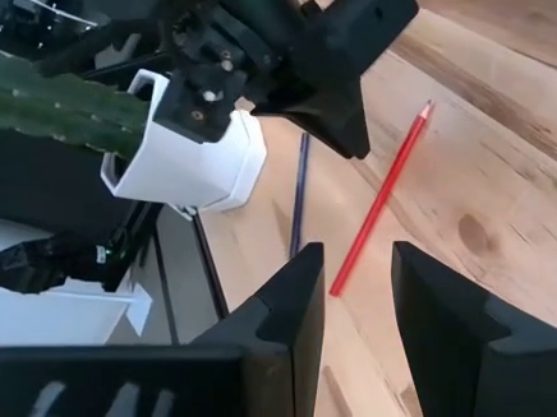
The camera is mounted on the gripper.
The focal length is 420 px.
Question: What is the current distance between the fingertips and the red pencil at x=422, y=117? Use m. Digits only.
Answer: 0.239

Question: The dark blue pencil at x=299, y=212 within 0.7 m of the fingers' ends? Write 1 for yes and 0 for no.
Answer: 1

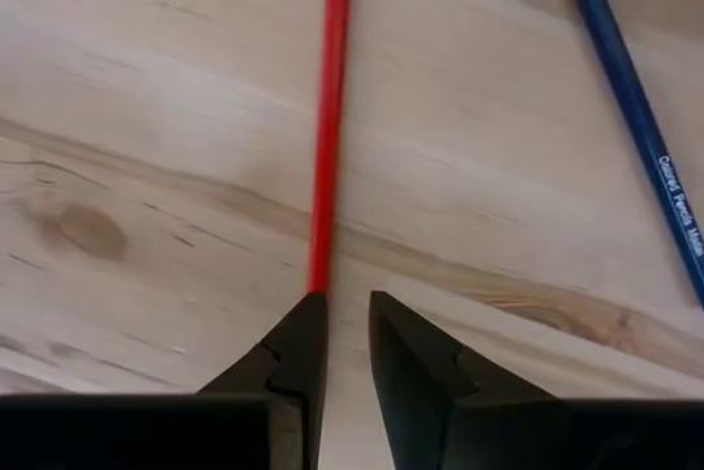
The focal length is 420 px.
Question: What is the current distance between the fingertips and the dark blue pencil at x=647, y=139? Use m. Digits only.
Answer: 0.108

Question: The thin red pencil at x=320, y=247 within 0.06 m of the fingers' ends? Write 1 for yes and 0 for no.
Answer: 1

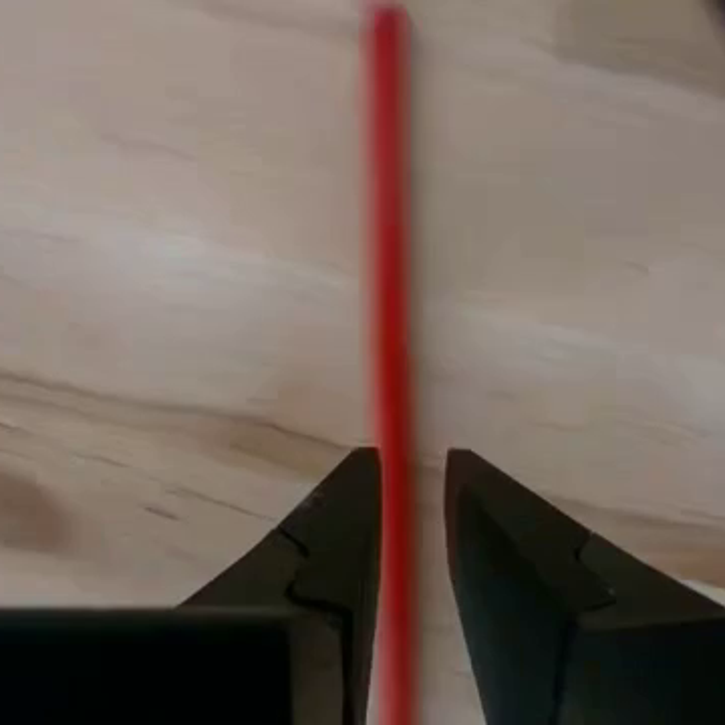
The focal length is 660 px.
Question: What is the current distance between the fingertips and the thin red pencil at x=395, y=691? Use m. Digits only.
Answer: 0.059

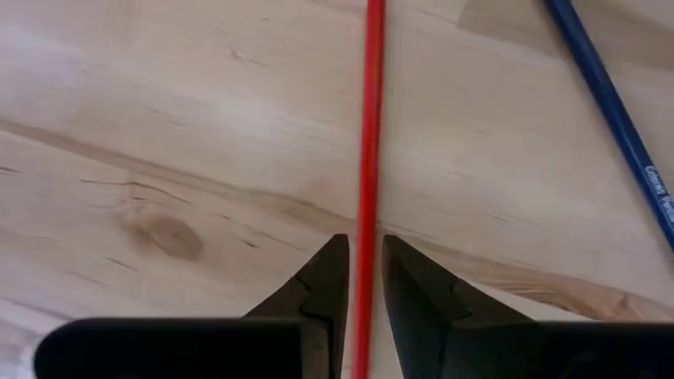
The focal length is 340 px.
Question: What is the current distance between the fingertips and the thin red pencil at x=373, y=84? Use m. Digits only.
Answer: 0.065

